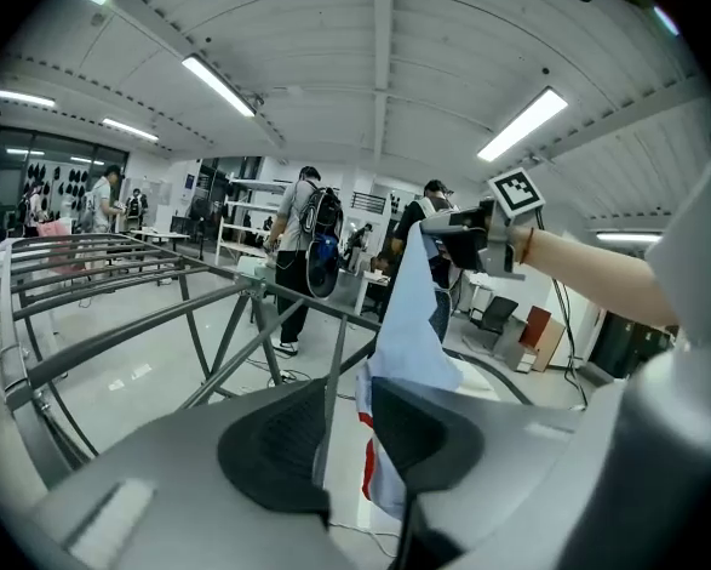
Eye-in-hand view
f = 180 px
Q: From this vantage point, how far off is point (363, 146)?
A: Approximately 284 cm.
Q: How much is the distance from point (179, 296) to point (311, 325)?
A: Approximately 187 cm.
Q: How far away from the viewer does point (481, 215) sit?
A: Approximately 24 cm.
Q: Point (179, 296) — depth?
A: Approximately 185 cm.
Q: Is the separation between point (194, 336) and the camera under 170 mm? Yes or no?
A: No.
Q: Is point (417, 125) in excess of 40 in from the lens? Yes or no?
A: Yes.
